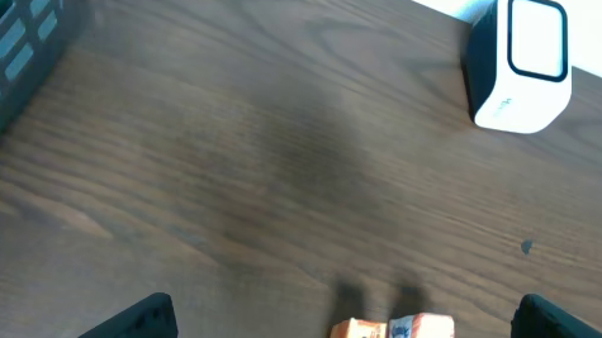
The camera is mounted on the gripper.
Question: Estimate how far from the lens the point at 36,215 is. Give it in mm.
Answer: Close to 292 millimetres.

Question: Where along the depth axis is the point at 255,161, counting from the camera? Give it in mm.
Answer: Somewhere near 344 millimetres.

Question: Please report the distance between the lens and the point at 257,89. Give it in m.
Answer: The point at 257,89 sits about 0.373 metres away.

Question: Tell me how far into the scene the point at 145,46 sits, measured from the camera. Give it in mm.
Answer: Around 368 millimetres.

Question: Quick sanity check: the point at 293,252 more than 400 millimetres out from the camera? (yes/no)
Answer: no

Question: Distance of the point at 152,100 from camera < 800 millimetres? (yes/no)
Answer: yes

